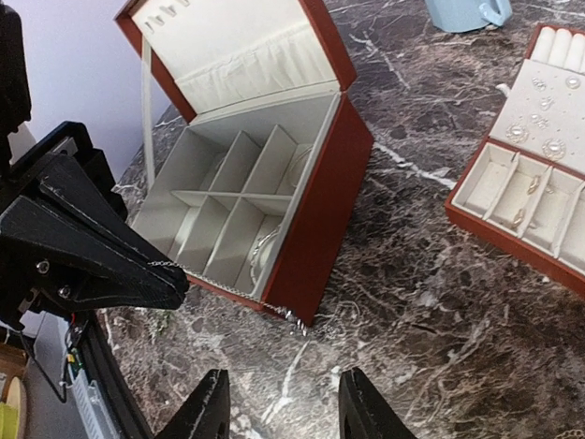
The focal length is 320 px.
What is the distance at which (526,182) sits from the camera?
6.58 inches

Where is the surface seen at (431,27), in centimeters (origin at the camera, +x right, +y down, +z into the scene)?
(16.1, -22.0, 30.1)

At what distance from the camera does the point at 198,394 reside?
74 millimetres

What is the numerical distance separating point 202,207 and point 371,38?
0.948ft

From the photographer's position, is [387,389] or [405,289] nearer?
[387,389]

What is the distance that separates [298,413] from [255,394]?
4.1cm

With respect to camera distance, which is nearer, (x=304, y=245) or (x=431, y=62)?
(x=304, y=245)

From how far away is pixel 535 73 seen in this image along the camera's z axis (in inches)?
6.99

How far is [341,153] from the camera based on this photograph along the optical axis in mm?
235

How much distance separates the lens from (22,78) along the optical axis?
8.2cm

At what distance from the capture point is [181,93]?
36.1 cm

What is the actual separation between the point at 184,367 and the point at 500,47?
0.436m

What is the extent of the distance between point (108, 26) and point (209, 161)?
514 millimetres

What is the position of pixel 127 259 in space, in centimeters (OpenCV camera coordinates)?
(-6.0, 1.5, 10.6)

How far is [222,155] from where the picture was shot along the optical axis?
402 mm

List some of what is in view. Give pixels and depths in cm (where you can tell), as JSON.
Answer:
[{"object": "thin silver chain", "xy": [231, 291]}, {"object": "small pendant", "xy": [294, 319]}, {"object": "open reddish-brown box", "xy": [320, 192], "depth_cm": 22.0}]

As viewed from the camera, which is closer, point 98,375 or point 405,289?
point 405,289

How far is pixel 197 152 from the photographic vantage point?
1.276 feet
